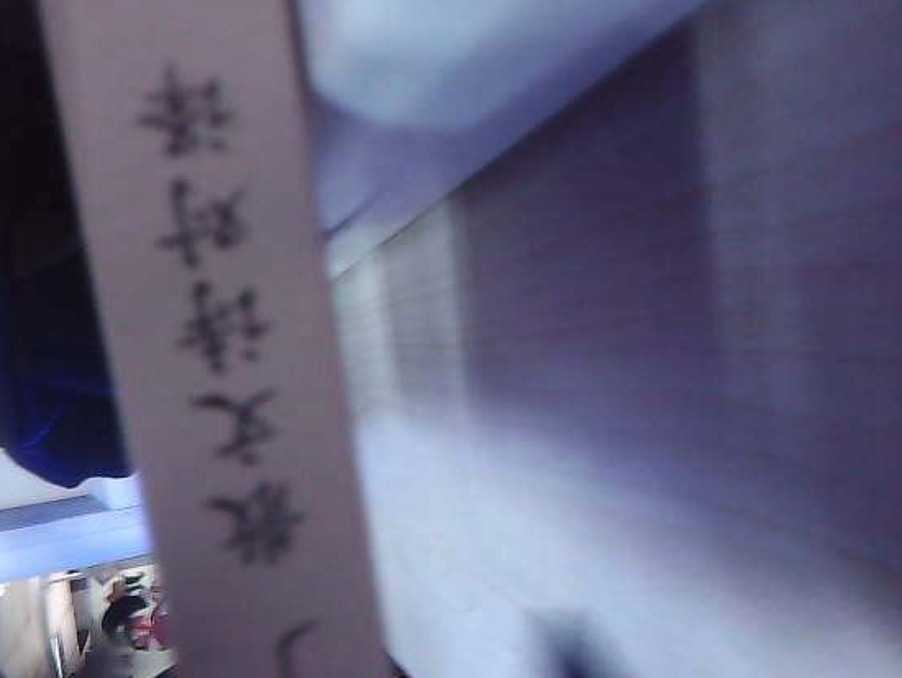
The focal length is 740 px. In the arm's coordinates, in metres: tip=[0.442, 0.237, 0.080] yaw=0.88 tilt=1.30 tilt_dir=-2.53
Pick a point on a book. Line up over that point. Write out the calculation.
Book: at (209, 271)
Spot straight below the gripper: (716, 563)
Error right in the image ≈ 0.027 m (measured in the arm's xy plane; from this camera angle, the point appears left of the landing spot)
Error up in the image ≈ 0.052 m
Image right, in the arm's axes = (cos(yaw), sin(yaw)) = (cos(0.88), sin(0.88)) = (0.637, 0.771)
Image up, in the arm's axes = (-sin(yaw), cos(yaw)) = (-0.771, 0.637)
Move = error right · image right + error up · image up = 0.027 · (0.637, 0.771) + 0.052 · (-0.771, 0.637) = (-0.023, 0.054) m
Goal = tip + move = (0.442, 0.237) + (-0.023, 0.054) = (0.419, 0.291) m
Distance to move = √((-0.023)² + 0.054²) = 0.059 m
Lined up to begin with (within 0.02 m)? 0.059 ≥ 0.02, so no
